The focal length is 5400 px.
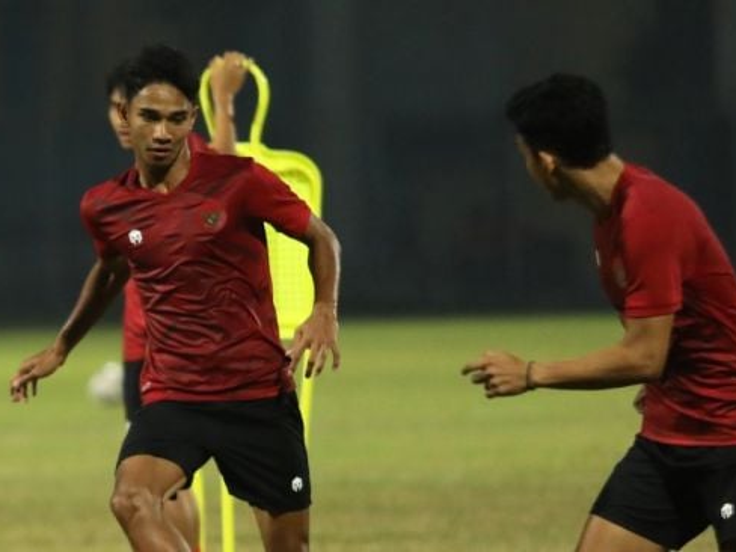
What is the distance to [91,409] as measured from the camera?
4289 centimetres

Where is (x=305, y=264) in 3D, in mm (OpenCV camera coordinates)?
(-232, -42, 20002)

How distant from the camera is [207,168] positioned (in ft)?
56.3

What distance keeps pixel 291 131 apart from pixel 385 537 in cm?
5456

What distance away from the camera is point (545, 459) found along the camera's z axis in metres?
33.0

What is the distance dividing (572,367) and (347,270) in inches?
2501

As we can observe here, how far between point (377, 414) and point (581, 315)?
2733cm

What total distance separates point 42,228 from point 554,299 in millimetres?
7961

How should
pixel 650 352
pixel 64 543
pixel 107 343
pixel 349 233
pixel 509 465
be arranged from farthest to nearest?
pixel 349 233 > pixel 107 343 > pixel 509 465 > pixel 64 543 > pixel 650 352

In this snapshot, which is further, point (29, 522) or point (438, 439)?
point (438, 439)

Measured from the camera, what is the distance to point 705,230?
1504 cm

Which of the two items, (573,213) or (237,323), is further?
(573,213)

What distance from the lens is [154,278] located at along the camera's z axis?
56.0 feet

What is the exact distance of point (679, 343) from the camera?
15.4 meters

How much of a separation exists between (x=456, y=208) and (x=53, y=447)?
1723 inches

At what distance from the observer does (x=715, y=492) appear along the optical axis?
15517 mm

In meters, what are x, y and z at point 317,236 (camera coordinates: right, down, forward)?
(-0.16, -0.13, 17.11)

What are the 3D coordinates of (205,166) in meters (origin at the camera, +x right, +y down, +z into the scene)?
(-0.52, -0.35, 17.18)

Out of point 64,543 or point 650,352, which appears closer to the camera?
point 650,352

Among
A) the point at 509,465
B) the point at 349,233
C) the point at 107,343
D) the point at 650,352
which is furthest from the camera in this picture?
the point at 349,233

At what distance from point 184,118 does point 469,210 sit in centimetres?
6296

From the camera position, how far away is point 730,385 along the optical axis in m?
15.4

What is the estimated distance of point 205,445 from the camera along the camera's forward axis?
673 inches
